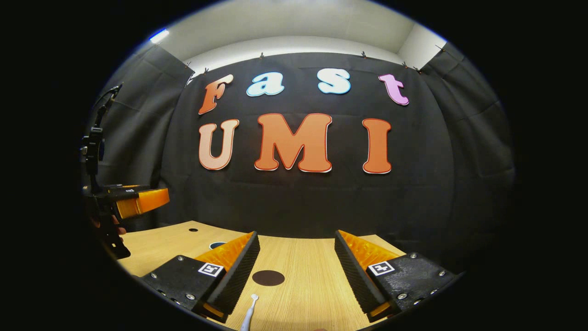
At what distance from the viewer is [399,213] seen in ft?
2.079

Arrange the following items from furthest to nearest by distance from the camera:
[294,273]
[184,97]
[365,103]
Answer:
[184,97] → [365,103] → [294,273]

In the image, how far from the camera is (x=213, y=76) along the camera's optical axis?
763mm

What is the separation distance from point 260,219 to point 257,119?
61.2 centimetres

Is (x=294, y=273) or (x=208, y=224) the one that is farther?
(x=208, y=224)

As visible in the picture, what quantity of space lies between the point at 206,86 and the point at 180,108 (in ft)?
0.903

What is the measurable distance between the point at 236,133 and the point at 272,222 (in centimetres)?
58.2

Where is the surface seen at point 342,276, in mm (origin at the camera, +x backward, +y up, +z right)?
(-357, -418, 160)

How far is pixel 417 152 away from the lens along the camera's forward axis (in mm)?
607

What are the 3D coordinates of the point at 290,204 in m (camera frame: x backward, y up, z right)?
(-0.713, -0.198, -0.029)

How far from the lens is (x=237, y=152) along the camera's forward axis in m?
0.736

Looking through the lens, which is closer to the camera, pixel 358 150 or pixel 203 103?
pixel 358 150

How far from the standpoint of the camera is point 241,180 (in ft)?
2.430

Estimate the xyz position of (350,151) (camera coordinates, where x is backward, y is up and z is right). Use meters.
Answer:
(-0.659, 0.096, 0.258)

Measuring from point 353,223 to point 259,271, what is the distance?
0.524m

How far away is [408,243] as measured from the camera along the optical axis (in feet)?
2.048

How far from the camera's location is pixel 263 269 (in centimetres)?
41.8

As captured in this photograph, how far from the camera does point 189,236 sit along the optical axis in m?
0.581

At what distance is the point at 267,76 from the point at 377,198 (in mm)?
1016

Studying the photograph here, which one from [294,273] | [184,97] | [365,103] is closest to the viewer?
[294,273]

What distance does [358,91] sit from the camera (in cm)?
65.2

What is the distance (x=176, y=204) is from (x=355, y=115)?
1348 millimetres

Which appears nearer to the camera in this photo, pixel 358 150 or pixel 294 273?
pixel 294 273
